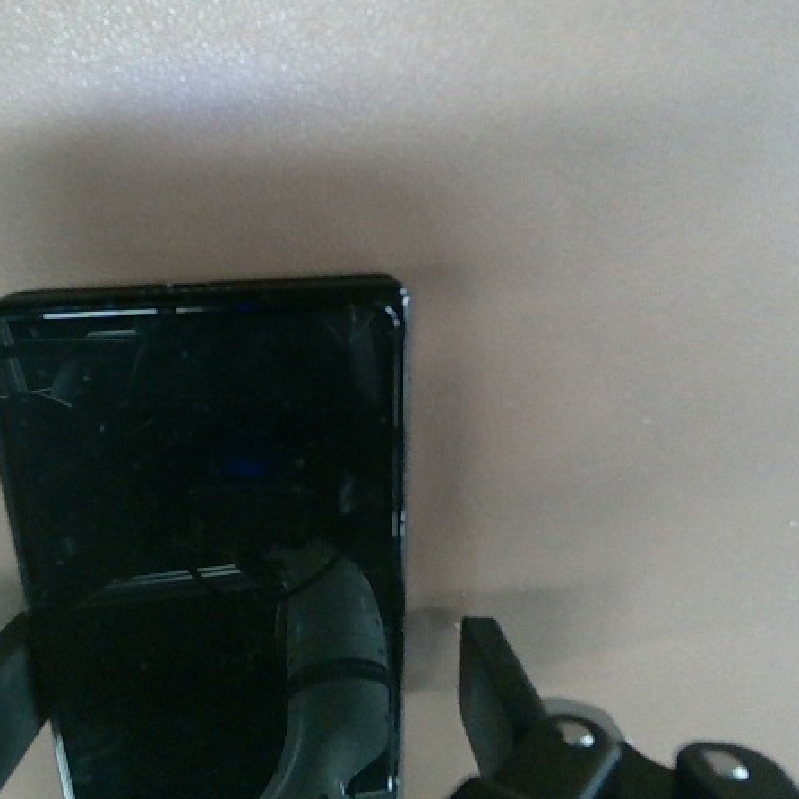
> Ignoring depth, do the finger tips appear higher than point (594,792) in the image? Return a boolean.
True
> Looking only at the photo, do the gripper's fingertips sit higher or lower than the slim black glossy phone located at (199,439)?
Lower
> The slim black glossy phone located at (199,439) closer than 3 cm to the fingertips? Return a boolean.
False
